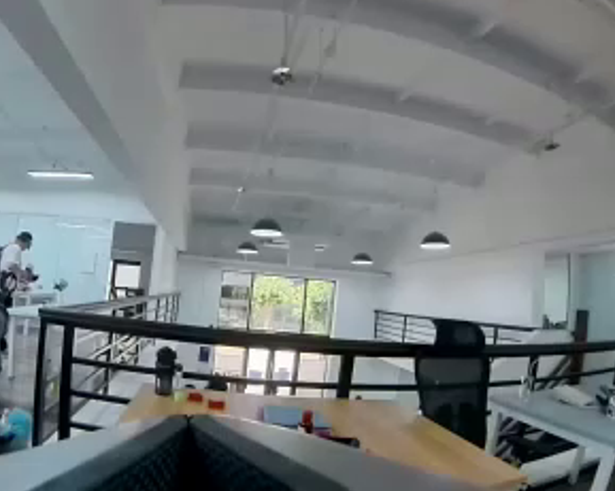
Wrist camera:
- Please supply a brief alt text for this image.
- A wide-angle view of a bright, high-ceilinged workspace seen from an upper level with a black railing.
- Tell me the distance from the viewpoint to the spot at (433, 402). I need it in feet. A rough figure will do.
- approximately 5 feet
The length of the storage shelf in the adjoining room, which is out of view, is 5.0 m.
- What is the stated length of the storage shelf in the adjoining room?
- The stated length of the storage shelf is 5.0 m.
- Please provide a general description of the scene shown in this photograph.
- The photograph shows the upper level of a bright, open workspace with white walls and a high ceiling with beams. A wooden table, a mesh-backed office chair and a black railing are in the foreground, while dome-shaped lamps hang beyond them. A person stands at the far left, and greenery is visible through the tall windows in the background.
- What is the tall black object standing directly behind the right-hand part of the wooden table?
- A mesh-backed office chair.
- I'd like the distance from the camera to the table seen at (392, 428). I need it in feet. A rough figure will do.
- approximately 4 feet
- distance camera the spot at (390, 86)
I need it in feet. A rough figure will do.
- approximately 13 feet
